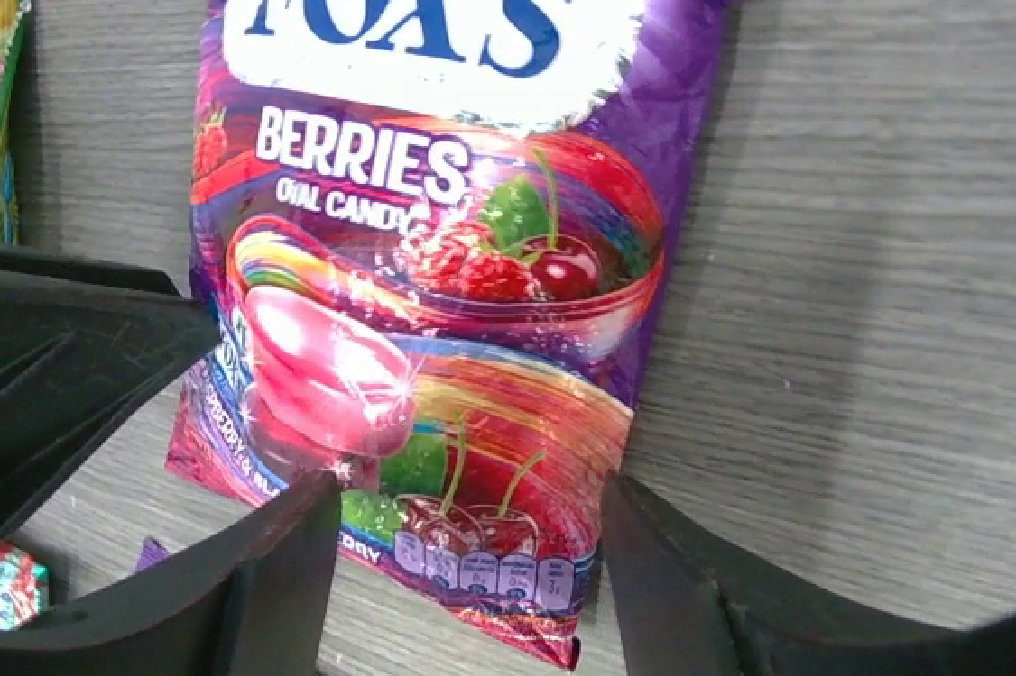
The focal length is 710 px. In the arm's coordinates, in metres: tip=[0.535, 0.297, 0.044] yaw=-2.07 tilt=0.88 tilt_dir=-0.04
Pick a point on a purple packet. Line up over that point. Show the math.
Purple packet: at (443, 164)
Spot straight below the gripper: (469, 487)
Offset right in the image ≈ 0.003 m
Offset up in the image ≈ 0.063 m
Image right, in the arm's axes = (cos(yaw), sin(yaw)) = (cos(-2.07), sin(-2.07)) = (-0.479, -0.878)
Image up, in the arm's axes = (-sin(yaw), cos(yaw)) = (0.878, -0.479)
Move = offset right × image right + offset up × image up = 0.003 × (-0.479, -0.878) + 0.063 × (0.878, -0.479) = (0.054, -0.033) m
New position = tip + move = (0.535, 0.297) + (0.054, -0.033) = (0.589, 0.264) m
Distance to move = √(0.054² + (-0.033)²) = 0.063 m
Lined up before the move (within 0.02 m)? 0.063 ≥ 0.02, so no
